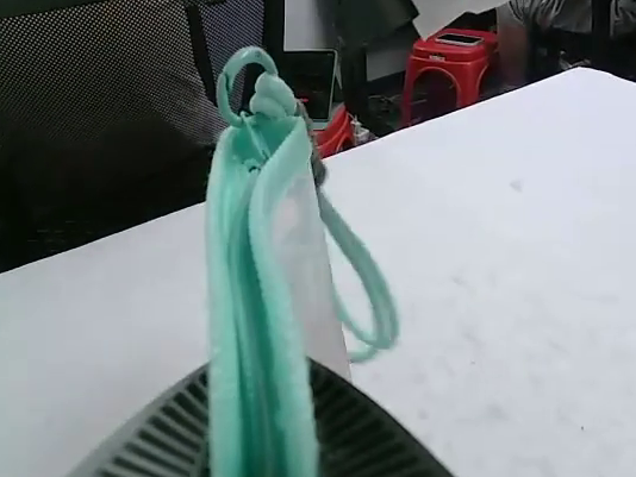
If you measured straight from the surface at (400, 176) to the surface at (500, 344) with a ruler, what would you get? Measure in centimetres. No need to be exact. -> 23 centimeters.
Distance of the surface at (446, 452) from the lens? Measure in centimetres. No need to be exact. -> 30 centimeters.
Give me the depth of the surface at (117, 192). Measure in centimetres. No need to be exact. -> 75 centimeters.
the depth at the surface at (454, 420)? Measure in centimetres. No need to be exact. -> 32 centimeters.
